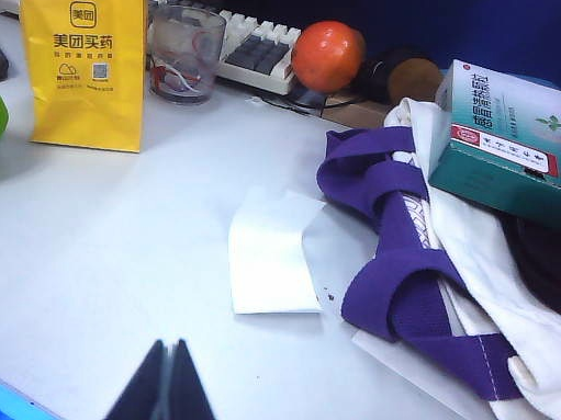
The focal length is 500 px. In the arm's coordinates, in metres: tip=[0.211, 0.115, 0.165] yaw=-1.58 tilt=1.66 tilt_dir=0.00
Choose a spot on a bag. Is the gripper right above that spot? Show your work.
Bag: pixel (82, 14)
Going straight down, the gripper lands: below the image
Error right in the image: about -0.097 m
Error up in the image: about 0.319 m
Image right, in the arm's axes = (cos(yaw), sin(yaw)) = (cos(-1.58), sin(-1.58)) = (-0.009, -1.000)
Image up, in the arm's axes = (-sin(yaw), cos(yaw)) = (1.000, -0.009)
Move = error right * image right + error up * image up = -0.097 * (-0.009, -1.000) + 0.319 * (1.000, -0.009) = (0.320, 0.094) m
New position = tip + move = (0.211, 0.115) + (0.320, 0.094) = (0.531, 0.209) m
Length of the move = sqrt(0.320^2 + 0.094^2) = 0.334 m
Lined up (within 0.02 m)? 0.334 >= 0.02, so no
